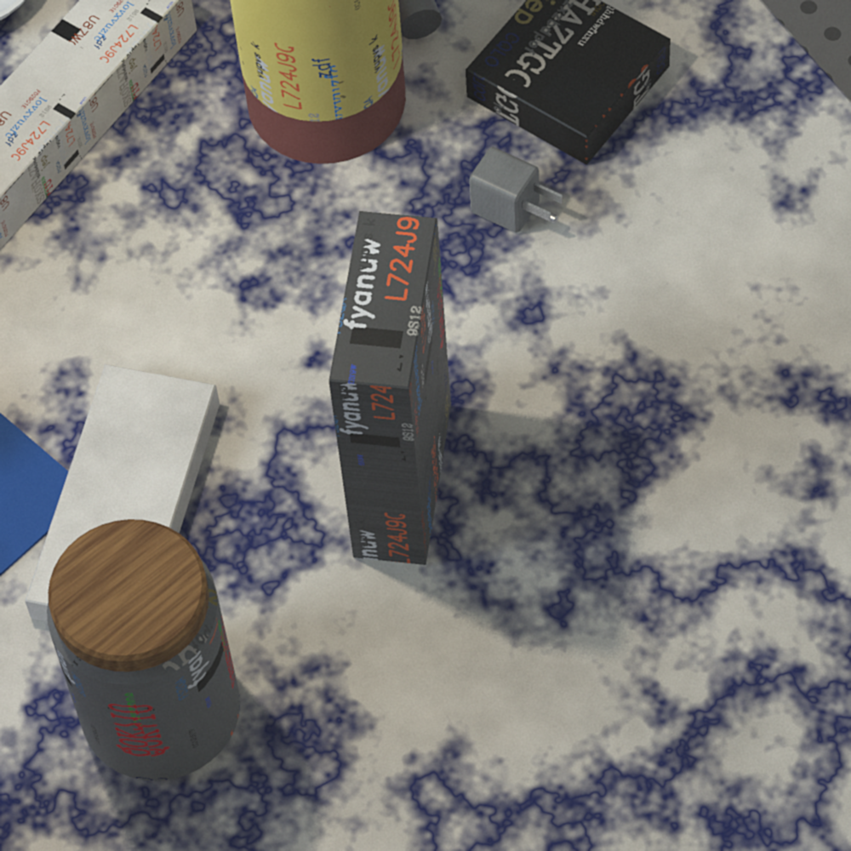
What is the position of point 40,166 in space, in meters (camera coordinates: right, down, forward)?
(-0.207, -0.139, 1.665)

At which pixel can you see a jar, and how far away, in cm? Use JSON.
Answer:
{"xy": [143, 649], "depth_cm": 139.9}

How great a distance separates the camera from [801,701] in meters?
1.521

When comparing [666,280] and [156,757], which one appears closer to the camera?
[156,757]

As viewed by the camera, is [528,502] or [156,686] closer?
[156,686]

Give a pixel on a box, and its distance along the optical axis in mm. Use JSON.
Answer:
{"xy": [568, 71], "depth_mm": 1684}

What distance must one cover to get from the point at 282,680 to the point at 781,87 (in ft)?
1.455

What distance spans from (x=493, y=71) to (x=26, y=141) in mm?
255

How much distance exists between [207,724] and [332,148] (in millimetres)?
359

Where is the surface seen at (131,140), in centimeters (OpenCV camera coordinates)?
(-16.2, -15.7, 170.7)

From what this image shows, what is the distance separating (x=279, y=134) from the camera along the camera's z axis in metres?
1.681

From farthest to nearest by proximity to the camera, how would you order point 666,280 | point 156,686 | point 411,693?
point 666,280 → point 411,693 → point 156,686

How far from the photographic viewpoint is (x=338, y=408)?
1439mm

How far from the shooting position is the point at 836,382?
161.0 centimetres

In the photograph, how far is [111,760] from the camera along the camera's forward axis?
1501 mm

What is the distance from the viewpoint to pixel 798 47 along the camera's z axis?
1718mm

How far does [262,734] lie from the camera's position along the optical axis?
1525 mm

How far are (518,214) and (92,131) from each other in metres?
0.242

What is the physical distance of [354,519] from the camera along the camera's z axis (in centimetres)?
153.4
